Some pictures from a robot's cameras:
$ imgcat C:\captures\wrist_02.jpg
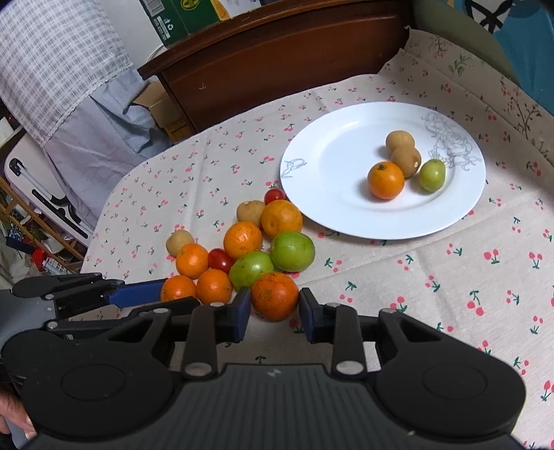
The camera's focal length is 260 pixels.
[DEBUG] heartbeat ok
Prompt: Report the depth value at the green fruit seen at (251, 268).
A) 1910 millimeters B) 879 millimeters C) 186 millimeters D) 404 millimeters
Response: C

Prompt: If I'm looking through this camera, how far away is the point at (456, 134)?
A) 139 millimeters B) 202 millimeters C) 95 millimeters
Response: B

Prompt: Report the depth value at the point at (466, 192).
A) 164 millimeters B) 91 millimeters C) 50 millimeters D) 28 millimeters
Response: A

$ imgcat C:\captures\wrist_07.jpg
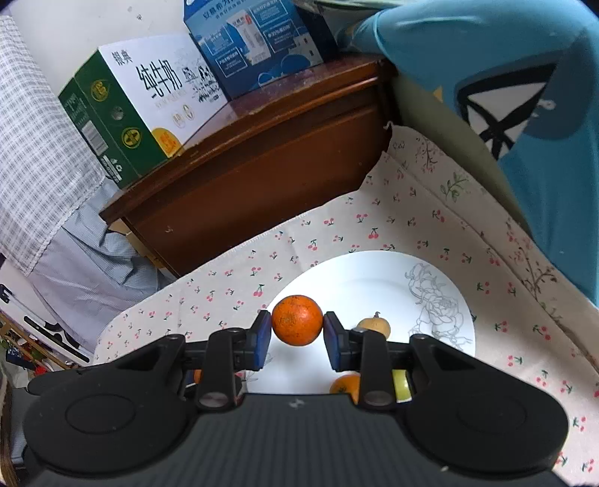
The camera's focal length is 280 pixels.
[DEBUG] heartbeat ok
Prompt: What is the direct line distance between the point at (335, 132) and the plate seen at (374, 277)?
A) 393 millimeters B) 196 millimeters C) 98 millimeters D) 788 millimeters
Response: B

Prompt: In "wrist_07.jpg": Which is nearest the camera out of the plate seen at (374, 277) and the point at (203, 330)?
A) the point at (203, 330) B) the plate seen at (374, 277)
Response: B

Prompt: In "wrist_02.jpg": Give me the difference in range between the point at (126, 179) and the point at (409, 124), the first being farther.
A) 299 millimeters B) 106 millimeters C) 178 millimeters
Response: C

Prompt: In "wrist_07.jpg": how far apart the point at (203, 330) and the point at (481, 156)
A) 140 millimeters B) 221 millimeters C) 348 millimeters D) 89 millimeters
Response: C

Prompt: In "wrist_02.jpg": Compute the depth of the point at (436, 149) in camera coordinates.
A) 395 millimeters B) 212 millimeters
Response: B

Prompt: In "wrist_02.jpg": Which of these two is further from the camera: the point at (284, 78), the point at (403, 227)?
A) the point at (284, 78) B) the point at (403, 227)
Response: A

